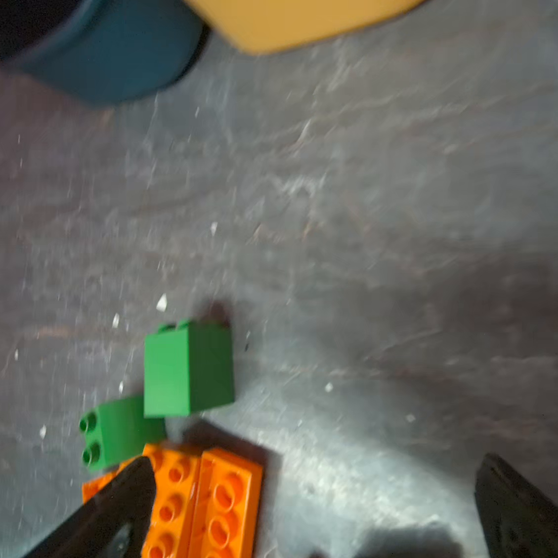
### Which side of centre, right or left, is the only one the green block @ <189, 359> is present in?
left

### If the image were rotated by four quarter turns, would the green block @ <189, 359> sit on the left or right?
left

